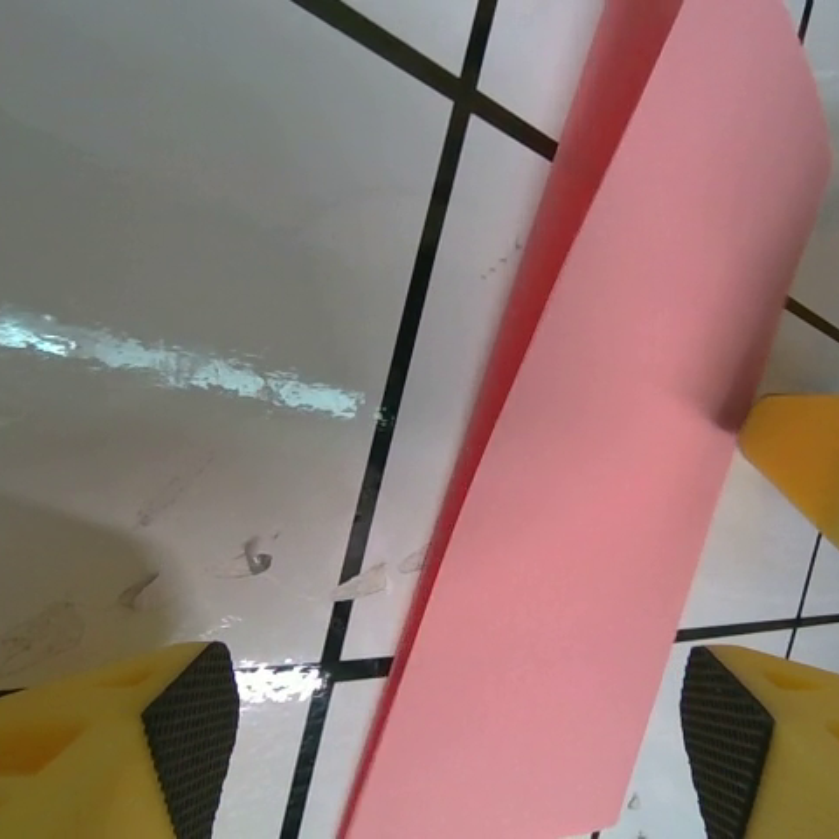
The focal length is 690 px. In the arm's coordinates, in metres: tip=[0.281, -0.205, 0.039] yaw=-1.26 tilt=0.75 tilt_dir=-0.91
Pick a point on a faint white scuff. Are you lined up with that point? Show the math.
Faint white scuff: at (182, 367)
Where the gripper would land, going straight down: (337, 596)
Gap right in the image ~ -0.022 m
Gap up in the image ~ 0.041 m
Image right, in the arm's axes = (cos(yaw), sin(yaw)) = (cos(-1.26), sin(-1.26)) = (0.306, -0.952)
Image up, in the arm's axes = (-sin(yaw), cos(yaw)) = (0.952, 0.306)
Move = gap right * image right + gap up * image up = -0.022 * (0.306, -0.952) + 0.041 * (0.952, 0.306) = (0.032, 0.033) m
New position = tip + move = (0.281, -0.205) + (0.032, 0.033) = (0.313, -0.172) m
Distance to move = sqrt(0.032**2 + 0.033**2) = 0.046 m
Lined up (within 0.02 m)? 0.046 >= 0.02, so no
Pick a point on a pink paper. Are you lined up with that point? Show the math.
Pink paper: at (528, 672)
Where the gripper would land, going straight down: (337, 596)
Gap right in the image ~ 0.048 m
Gap up in the image ~ -0.034 m
Image right, in the arm's axes = (cos(yaw), sin(yaw)) = (cos(-1.26), sin(-1.26)) = (0.306, -0.952)
Image up, in the arm's axes = (-sin(yaw), cos(yaw)) = (0.952, 0.306)
Move = gap right * image right + gap up * image up = 0.048 * (0.306, -0.952) + (-0.034) * (0.952, 0.306) = (-0.018, -0.056) m
New position = tip + move = (0.281, -0.205) + (-0.018, -0.056) = (0.263, -0.261) m
Distance to move = sqrt((-0.018)**2 + (-0.056)**2) = 0.059 m
Lined up (within 0.02 m)? 0.059 >= 0.02, so no
